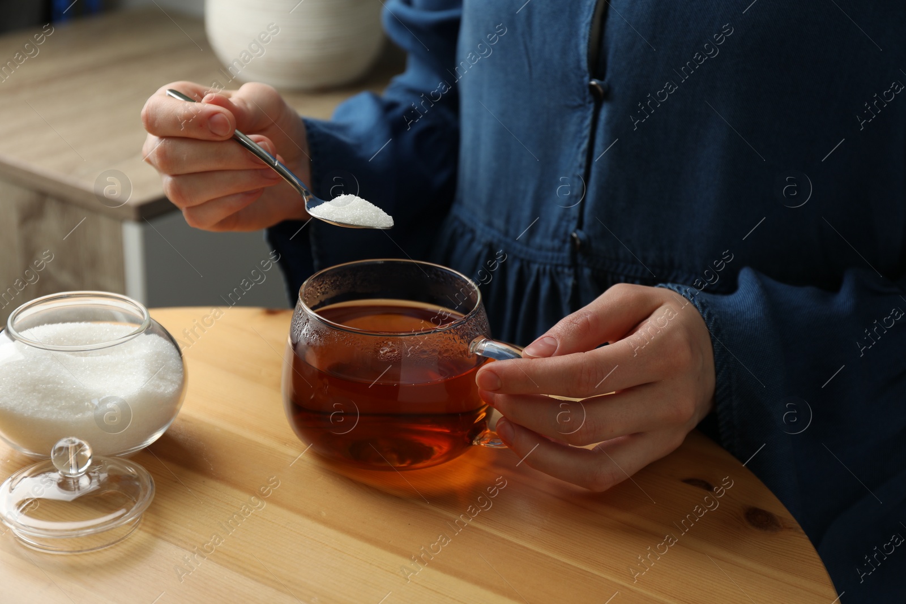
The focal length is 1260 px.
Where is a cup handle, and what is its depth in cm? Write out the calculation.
Position in the image: (498, 355)
Edge pixels: (489, 446), (494, 339)
Apparent span = √((494 − 489)² + (446 − 339)²) = 107 px
True span ≈ 5.0 cm
Distance = focal length × true span ÷ apparent span = 1260 × 5.0 ÷ 107 = 58.9 cm
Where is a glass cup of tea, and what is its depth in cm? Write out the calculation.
Position in the image: (389, 364)
Edge pixels: (312, 275), (464, 451)
Apparent span = √((464 − 312)² + (451 − 275)²) = 233 px
True span ≈ 10.8 cm
Distance = focal length × true span ÷ apparent span = 1260 × 10.8 ÷ 233 = 58.4 cm
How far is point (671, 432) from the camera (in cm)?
61.6
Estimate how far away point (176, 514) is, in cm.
55.8
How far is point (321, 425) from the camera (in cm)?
58.4
